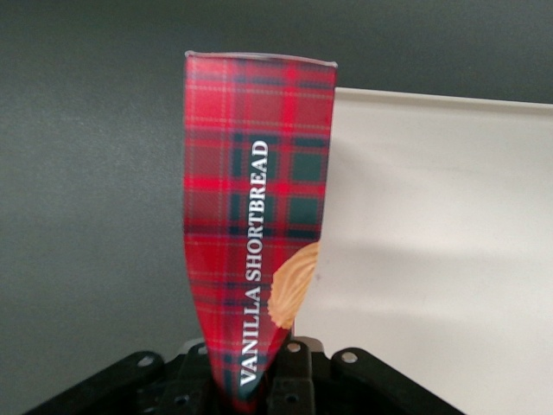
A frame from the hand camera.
1. What distance is there between the box near (256, 208) and the surface at (504, 208)?
[A] 231 millimeters
[B] 130 millimeters
[C] 73 millimeters
[D] 41 millimeters
[A] 231 millimeters
2. What distance is there between the surface at (532, 250) and the surface at (79, 162)?
[A] 327 millimeters
[B] 221 millimeters
[C] 150 millimeters
[A] 327 millimeters
3. What distance is there between the surface at (384, 77) and the surface at (450, 169)?
[A] 128 millimeters
[B] 81 millimeters
[B] 81 millimeters
4. What distance is there between the surface at (159, 239) and the surface at (66, 111)?
[A] 49 millimeters
[B] 104 millimeters
[B] 104 millimeters
5. Depth to the surface at (384, 77), please.
[A] 234 millimeters
[B] 90 millimeters
[C] 145 millimeters
[A] 234 millimeters
6. Tell me if the box near (256, 208) is farther away than the surface at (450, 169).
[A] No
[B] Yes
[A] No
